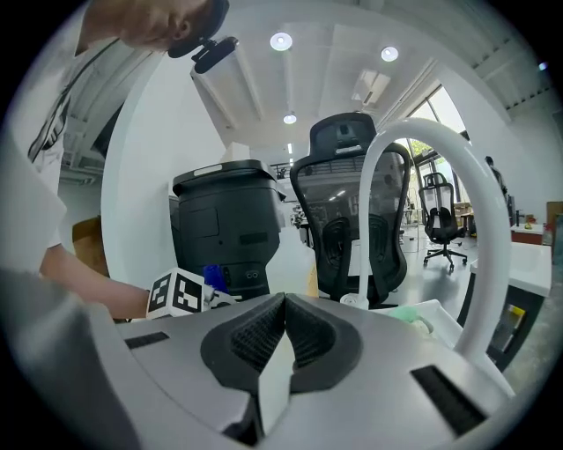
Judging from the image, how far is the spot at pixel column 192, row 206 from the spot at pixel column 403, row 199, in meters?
0.930 m
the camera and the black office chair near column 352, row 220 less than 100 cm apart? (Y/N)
Y
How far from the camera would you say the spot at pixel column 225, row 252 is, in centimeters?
The camera is 55.1 cm from the spot at pixel column 225, row 252.
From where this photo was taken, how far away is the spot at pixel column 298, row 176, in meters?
Estimated at 0.566 m.
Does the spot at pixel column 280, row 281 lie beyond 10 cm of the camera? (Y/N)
Y
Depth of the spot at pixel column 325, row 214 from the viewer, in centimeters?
I'd estimate 58.5 cm.
